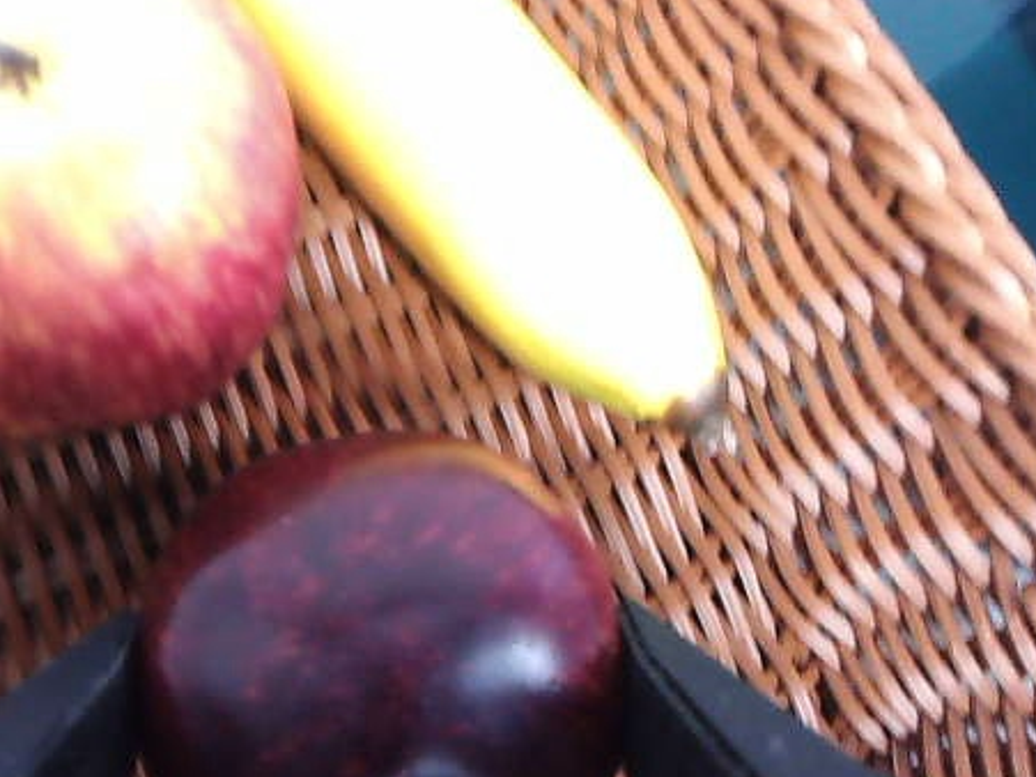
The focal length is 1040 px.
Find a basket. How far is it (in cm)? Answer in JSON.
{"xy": [917, 454], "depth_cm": 15.3}
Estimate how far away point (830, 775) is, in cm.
8.3
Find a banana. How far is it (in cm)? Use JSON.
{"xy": [437, 132], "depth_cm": 15.7}
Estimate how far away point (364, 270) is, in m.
0.190
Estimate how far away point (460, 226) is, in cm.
15.6
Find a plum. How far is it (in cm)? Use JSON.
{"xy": [387, 677], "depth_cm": 10.0}
